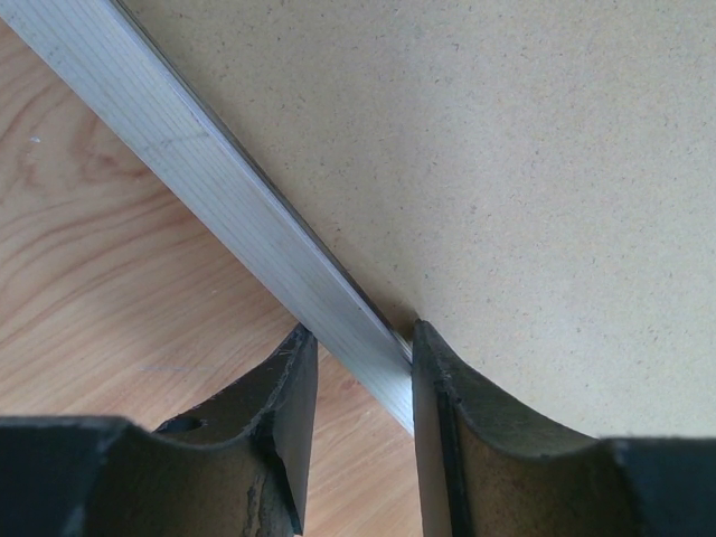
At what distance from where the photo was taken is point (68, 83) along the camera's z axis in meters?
0.107

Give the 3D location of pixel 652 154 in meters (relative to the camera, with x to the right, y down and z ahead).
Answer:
(0.091, -0.035, 0.146)

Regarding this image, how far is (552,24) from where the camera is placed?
12.4 centimetres

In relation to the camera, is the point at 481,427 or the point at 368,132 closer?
the point at 481,427

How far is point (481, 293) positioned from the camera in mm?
159

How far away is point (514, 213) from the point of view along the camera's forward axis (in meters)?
0.147

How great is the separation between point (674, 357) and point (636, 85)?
113 millimetres

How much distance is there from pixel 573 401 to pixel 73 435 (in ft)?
0.633

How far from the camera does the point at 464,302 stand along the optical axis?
6.27 inches

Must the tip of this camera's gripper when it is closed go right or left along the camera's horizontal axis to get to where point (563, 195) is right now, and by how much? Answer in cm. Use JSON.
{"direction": "right", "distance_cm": 6.1}

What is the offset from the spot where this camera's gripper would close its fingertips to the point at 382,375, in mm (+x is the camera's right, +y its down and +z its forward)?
(6, 17, 11)

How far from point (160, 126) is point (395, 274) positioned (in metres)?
0.077

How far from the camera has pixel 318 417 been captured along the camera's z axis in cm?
17.3

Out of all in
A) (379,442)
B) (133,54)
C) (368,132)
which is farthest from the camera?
(379,442)

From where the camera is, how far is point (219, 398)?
0.086 metres

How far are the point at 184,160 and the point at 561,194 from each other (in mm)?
109

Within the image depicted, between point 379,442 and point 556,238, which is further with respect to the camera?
point 379,442

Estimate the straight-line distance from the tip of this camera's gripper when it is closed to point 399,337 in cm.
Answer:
1.8

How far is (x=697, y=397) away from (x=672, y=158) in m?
0.117

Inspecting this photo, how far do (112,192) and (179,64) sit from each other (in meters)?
0.037

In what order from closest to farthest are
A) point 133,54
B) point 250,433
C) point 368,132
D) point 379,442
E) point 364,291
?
point 250,433 → point 133,54 → point 368,132 → point 364,291 → point 379,442

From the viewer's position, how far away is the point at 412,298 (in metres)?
0.156

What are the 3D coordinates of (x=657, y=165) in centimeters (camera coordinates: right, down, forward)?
(9.4, -3.2, 14.8)

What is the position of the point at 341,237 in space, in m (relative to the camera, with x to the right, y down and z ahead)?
(-0.005, -0.009, 0.142)

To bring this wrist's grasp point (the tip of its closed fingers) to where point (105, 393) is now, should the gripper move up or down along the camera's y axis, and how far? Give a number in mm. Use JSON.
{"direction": "down", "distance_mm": 20}

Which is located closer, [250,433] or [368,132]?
[250,433]

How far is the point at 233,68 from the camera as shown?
0.116 metres
